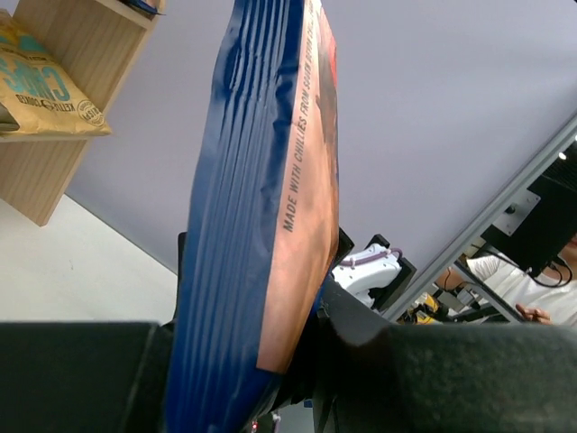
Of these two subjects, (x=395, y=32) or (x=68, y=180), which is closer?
(x=68, y=180)

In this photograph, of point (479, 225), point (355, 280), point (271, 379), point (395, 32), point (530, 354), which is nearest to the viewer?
point (530, 354)

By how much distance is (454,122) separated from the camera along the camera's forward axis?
0.768 m

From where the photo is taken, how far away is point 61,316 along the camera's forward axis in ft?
1.756

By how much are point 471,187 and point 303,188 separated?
83.8cm

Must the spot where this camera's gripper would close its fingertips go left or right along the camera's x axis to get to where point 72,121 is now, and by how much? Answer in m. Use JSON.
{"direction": "left", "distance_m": 0.330}

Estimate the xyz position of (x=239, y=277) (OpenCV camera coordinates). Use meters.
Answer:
(-0.009, 0.010, 0.063)

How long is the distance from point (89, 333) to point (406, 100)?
0.827 meters

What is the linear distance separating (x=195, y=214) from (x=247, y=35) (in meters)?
0.040

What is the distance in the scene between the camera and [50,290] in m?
0.560

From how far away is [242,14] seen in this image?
0.076m

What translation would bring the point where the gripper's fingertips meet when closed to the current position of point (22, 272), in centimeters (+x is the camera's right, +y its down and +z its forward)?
(-42.3, 6.5, 40.4)

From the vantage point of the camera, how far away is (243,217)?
0.215 ft

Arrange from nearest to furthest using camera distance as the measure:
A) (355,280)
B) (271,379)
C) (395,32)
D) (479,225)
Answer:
(271,379) → (355,280) → (395,32) → (479,225)

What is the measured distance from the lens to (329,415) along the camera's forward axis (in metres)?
0.070

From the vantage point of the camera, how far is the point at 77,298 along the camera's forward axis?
1.911 ft

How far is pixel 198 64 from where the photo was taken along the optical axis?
75.2 centimetres

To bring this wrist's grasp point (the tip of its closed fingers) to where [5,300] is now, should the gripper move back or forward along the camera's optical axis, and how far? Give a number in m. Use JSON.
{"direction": "forward", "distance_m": 0.350}

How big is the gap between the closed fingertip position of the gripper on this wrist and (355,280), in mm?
371

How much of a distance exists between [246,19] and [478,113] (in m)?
0.824

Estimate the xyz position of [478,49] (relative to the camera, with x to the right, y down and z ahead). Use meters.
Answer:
(0.393, -0.356, 0.726)

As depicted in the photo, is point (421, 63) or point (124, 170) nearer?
point (421, 63)

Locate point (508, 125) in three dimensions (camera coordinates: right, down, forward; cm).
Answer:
(47.8, -20.5, 76.0)

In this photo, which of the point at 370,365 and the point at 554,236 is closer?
the point at 370,365

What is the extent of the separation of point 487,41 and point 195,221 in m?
0.866

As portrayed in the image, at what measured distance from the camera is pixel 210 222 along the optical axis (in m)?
0.065

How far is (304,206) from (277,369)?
1.31 inches
